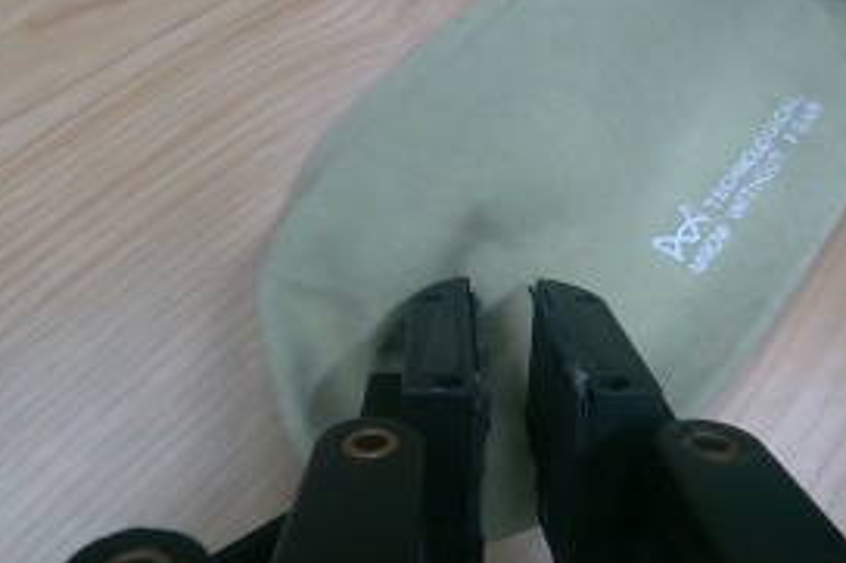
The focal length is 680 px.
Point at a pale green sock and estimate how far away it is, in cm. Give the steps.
Location: (620, 141)
Endpoints: (461, 20), (788, 292)
Apparent size = sqrt((788 - 461)^2 + (292 - 20)^2) = 425 px
Real size ≈ 8.3 cm
Depth = focal length * real size / apparent size = 680 * 8.3 / 425 = 13.3 cm
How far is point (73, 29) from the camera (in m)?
0.13
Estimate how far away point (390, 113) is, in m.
0.12
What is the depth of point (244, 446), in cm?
10.8
